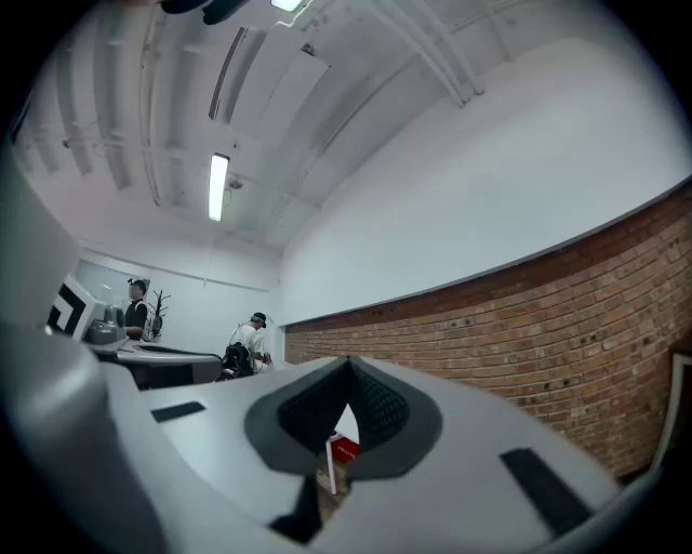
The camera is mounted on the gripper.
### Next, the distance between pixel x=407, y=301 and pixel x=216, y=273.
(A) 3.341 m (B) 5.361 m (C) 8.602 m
A

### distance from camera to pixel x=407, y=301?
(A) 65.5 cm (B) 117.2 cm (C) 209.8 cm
B

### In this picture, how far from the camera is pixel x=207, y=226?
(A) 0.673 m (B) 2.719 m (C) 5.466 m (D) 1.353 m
B

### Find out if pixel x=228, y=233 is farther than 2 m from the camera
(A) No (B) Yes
B

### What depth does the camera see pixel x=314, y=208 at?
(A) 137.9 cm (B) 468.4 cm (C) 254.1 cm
C

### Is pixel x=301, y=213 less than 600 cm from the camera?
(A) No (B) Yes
B

